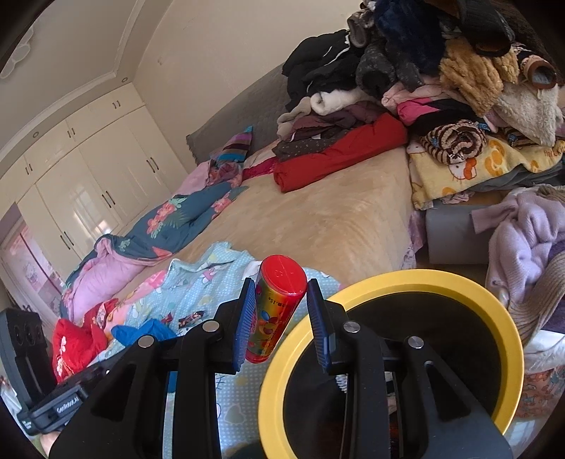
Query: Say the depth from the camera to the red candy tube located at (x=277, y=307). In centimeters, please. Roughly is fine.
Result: 12 cm
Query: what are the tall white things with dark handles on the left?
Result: wardrobe or cabinet doors
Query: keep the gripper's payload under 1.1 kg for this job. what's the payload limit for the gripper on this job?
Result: the payload limit is 1.1 kg.
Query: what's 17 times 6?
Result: 102
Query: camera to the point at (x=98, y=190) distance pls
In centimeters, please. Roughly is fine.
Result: 203 cm
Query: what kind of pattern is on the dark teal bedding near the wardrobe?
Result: pink flowers
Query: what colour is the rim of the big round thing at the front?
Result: the rim is yellow.
